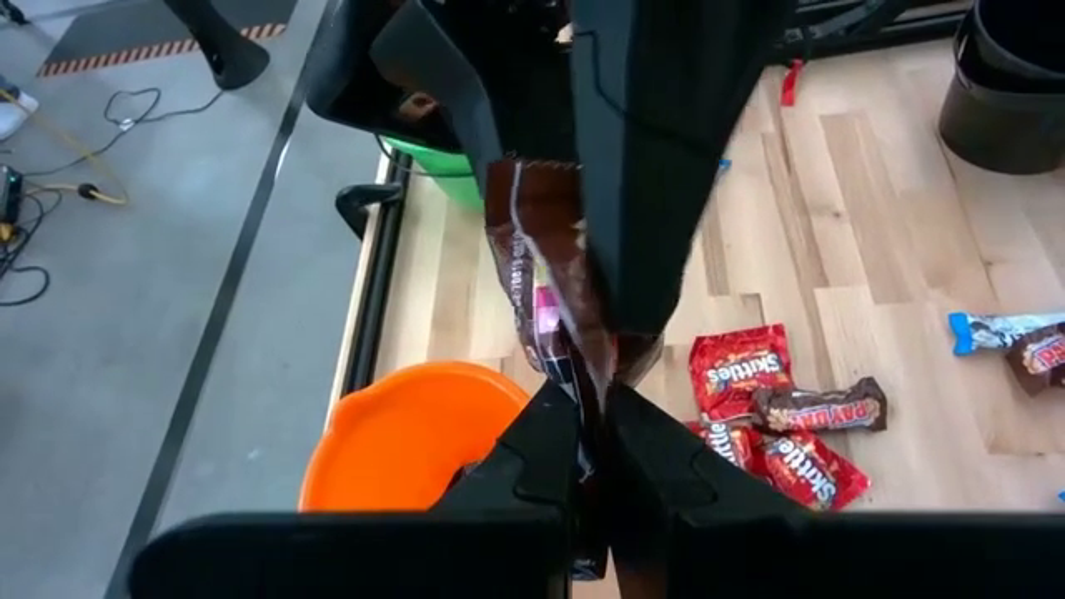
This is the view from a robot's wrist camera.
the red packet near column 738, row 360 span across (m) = 0.077
